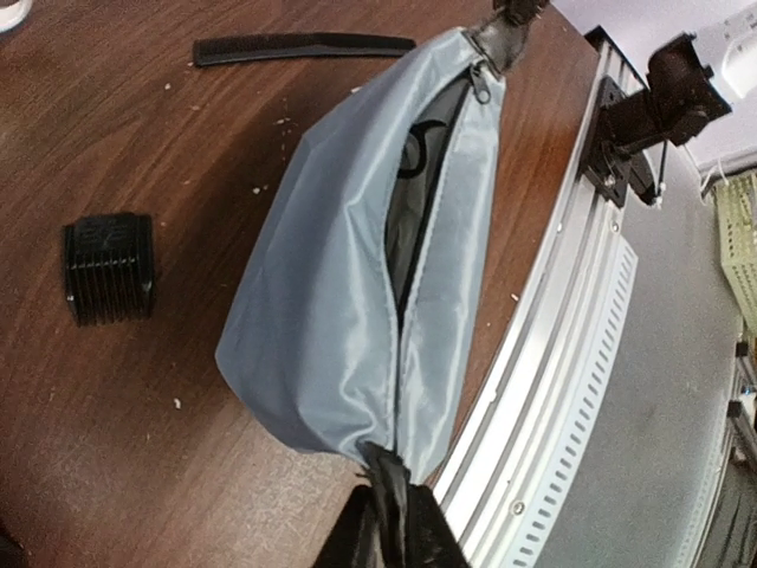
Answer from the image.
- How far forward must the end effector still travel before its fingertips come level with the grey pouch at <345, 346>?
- 17 mm
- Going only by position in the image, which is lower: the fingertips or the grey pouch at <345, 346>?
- the fingertips
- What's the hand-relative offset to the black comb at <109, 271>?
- 139 mm left; 31 mm up; 88 mm forward
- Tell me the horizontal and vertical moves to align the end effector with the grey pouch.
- 12 mm left; 37 mm up
